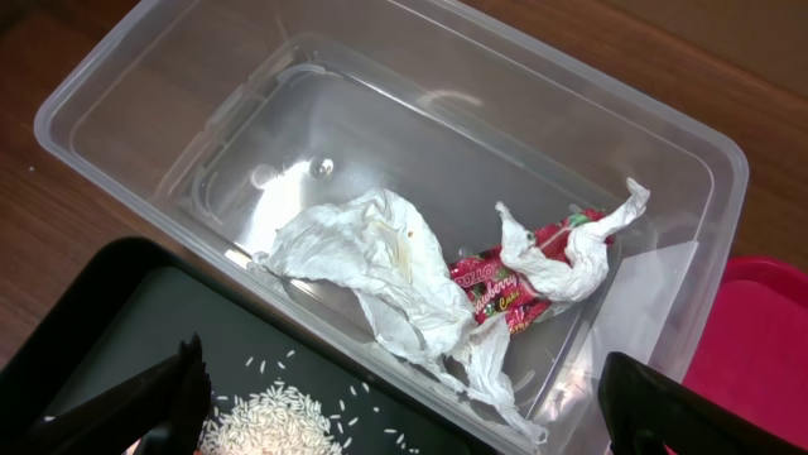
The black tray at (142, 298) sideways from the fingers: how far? About 177 mm to the left, I think.
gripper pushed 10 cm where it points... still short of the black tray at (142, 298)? Yes
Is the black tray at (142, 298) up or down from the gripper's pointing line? It's down.
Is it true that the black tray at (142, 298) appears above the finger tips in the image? Yes.
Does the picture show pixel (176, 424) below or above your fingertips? Pixel (176, 424) appears below the fingertips in the picture.
